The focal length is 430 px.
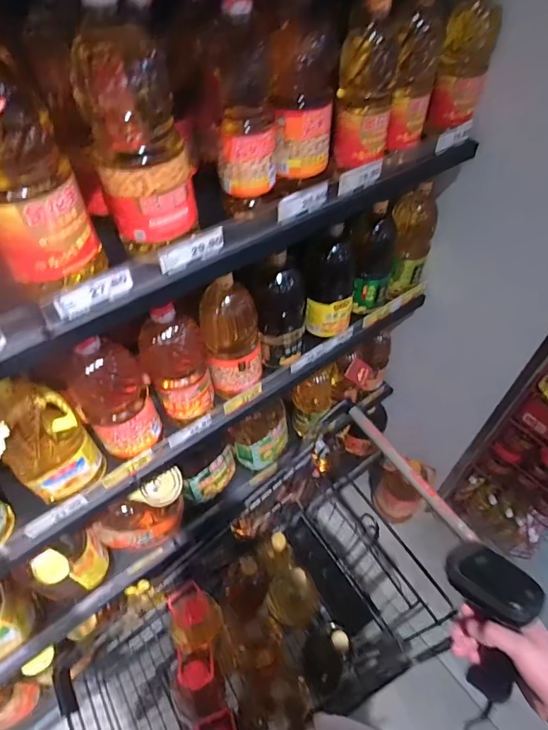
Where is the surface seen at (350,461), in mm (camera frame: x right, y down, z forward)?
(270, 339, 1509)

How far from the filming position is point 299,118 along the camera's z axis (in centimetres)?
57.9

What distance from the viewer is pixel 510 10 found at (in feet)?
2.277

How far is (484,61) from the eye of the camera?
2.244ft

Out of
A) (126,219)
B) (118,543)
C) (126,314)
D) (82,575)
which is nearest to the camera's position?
(126,219)

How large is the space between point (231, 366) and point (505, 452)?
818 millimetres

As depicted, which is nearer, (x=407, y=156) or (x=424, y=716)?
(x=407, y=156)

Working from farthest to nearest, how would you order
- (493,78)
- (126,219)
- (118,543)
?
(118,543) → (493,78) → (126,219)

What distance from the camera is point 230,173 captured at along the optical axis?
22.72 inches

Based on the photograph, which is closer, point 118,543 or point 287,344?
point 287,344

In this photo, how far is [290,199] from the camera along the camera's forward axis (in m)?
0.601

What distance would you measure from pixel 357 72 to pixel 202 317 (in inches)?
16.86

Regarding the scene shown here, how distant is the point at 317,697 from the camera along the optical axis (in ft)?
3.066

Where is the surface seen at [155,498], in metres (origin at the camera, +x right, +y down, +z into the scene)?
(-0.240, 0.271, 0.869)

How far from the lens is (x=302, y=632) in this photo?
1.041 metres

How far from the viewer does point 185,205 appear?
53.2cm

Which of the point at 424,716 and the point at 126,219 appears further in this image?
the point at 424,716

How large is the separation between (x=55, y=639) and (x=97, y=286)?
886 millimetres

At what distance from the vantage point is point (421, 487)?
794 millimetres

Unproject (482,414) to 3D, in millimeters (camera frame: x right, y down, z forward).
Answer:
(554, 132, 1139)

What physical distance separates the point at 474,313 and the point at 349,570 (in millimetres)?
647

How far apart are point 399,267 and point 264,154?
507 mm

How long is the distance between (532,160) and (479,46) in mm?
210
